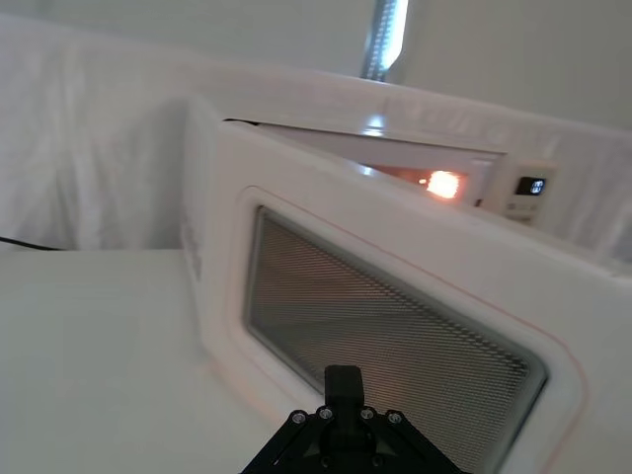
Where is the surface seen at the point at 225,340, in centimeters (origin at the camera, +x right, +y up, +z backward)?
(-9.6, -10.5, -39.8)

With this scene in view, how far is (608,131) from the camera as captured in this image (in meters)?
1.031

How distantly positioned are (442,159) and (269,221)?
9.30 inches

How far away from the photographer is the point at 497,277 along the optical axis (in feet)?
0.664

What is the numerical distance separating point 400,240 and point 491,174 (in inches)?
12.68

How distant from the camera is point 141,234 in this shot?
0.675 m

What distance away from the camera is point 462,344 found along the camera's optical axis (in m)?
0.229

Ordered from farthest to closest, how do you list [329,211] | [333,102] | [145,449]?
[333,102] → [145,449] → [329,211]

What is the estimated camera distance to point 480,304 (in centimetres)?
21.1

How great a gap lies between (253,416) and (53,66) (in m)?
0.531

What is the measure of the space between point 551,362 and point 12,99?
681 millimetres

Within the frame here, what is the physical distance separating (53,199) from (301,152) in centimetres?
51.2

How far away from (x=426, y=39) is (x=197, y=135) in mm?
768

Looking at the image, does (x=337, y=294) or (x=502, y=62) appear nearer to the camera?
(x=337, y=294)

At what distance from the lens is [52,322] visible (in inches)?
17.13

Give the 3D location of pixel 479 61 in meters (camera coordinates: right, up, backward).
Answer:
(0.442, 0.485, -1.076)

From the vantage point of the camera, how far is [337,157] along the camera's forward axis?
0.940 feet

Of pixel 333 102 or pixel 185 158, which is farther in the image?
pixel 333 102

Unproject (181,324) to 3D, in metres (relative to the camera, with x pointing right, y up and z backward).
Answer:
(-0.166, -0.105, -0.469)

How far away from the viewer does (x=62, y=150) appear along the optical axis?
0.578 m

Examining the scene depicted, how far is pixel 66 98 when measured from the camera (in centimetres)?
55.3

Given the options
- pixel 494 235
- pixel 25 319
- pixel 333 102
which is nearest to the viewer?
pixel 494 235

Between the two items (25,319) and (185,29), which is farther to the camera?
(185,29)
